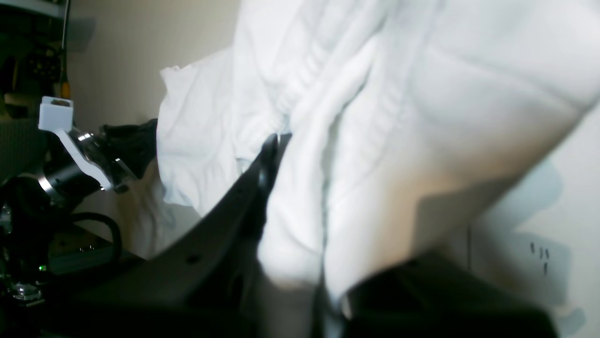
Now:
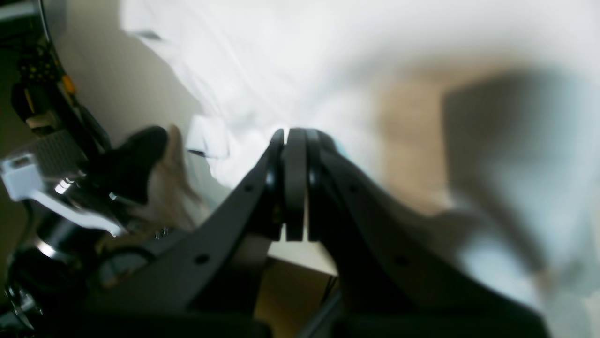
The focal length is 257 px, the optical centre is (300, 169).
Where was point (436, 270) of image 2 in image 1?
on the gripper
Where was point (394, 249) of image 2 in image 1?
on the gripper
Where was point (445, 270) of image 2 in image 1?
on the gripper
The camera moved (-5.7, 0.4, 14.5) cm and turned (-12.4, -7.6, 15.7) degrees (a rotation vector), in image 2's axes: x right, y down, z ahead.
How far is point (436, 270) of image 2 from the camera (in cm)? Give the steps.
Same point in image 1: it moves with the camera, so can't triangulate
Estimated depth ~ 5.6 cm
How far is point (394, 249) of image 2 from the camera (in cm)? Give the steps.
Same point in image 1: it moves with the camera, so can't triangulate
Estimated depth ~ 6.1 cm
